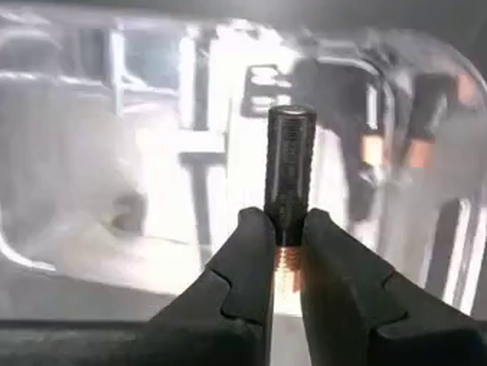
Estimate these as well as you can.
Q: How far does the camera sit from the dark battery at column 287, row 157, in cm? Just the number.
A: 10.3
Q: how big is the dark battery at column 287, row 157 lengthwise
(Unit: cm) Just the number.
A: 3.1
